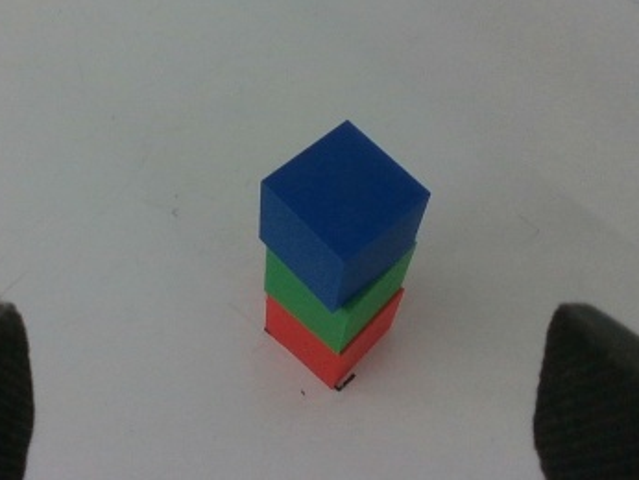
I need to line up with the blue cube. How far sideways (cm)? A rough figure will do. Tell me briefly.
3 cm right.
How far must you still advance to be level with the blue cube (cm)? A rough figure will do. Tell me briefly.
21 cm forward.
